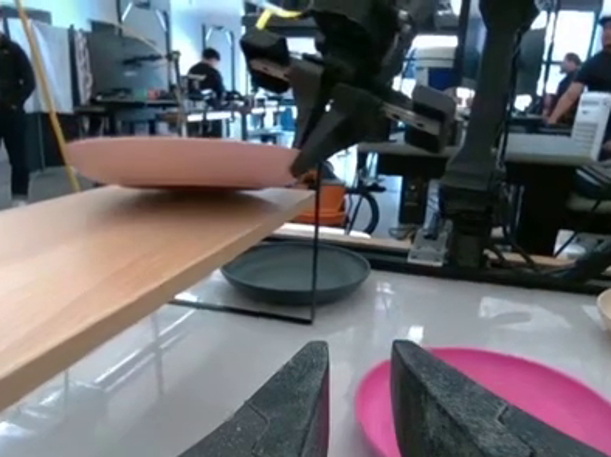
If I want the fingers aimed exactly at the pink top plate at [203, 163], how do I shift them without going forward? Just 94 mm to the left and 11 mm up.
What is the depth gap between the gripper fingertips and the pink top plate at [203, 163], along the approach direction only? Around 292 mm to go.
